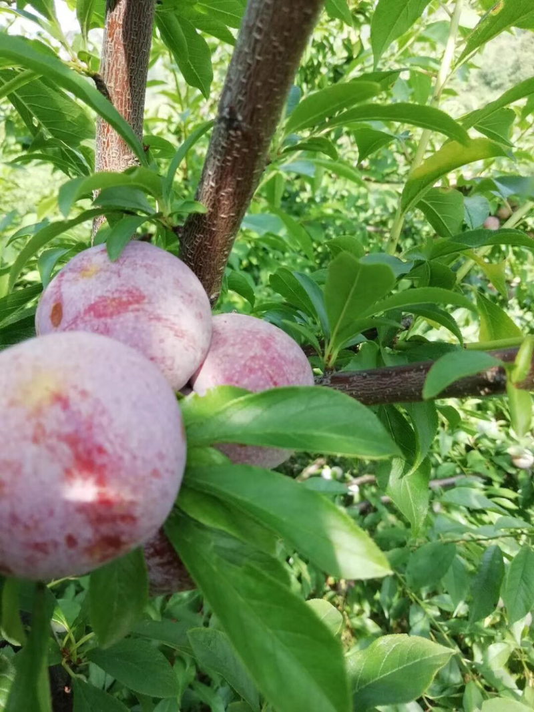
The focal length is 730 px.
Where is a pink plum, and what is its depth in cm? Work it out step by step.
Location: (134, 306)
Edges: (54, 279), (211, 331)
Size in the image = √((211 − 54)² + (331 − 279)²) = 165 px
True size ≈ 5.0 cm
Depth = focal length × true size / size in the image = 730 × 5.0 / 165 = 22.1 cm
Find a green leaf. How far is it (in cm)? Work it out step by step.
Location: (296, 424)
Edges: (187, 424), (382, 428)
Size in the image = √((382 − 187)² + (428 − 424)²) = 195 px
True size ≈ 5.3 cm
Depth = focal length × true size / size in the image = 730 × 5.3 / 195 = 19.8 cm
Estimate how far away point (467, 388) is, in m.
0.245
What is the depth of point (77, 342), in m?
0.191
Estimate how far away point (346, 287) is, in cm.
24.0
